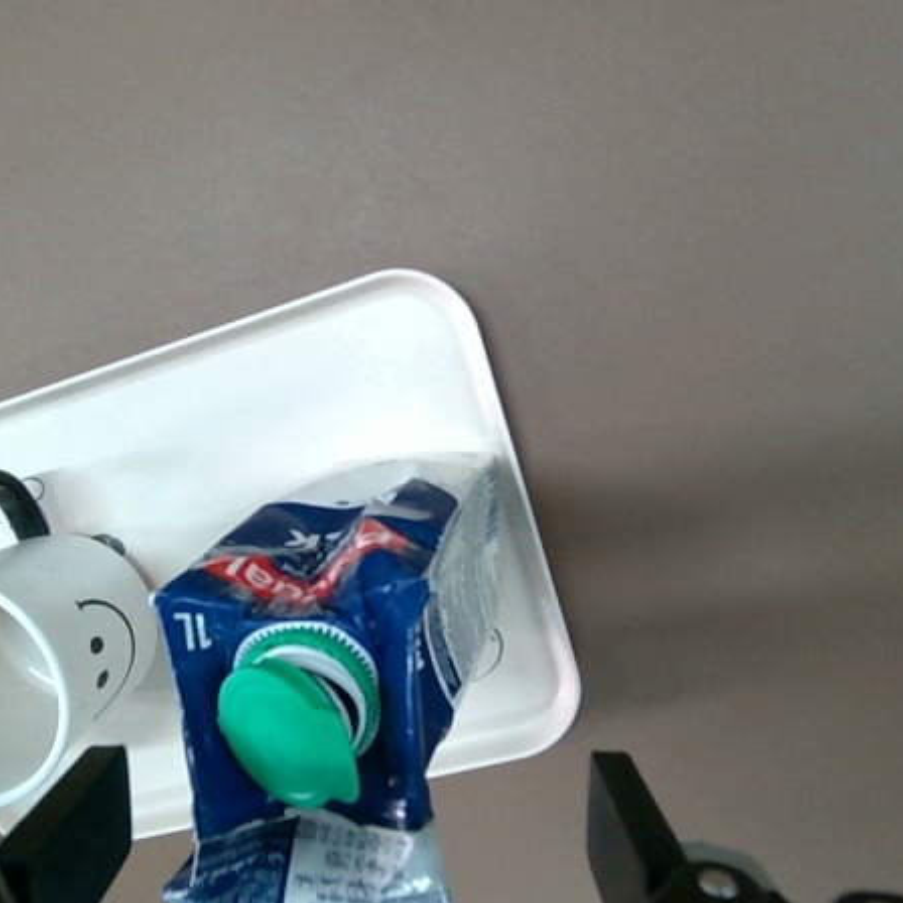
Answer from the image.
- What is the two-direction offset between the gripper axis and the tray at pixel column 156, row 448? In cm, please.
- Left: 10.8 cm, then up: 5.4 cm.
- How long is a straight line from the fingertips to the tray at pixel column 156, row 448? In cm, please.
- About 23.6 cm.
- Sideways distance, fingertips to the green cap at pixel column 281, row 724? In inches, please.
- Left: 0.6 in.
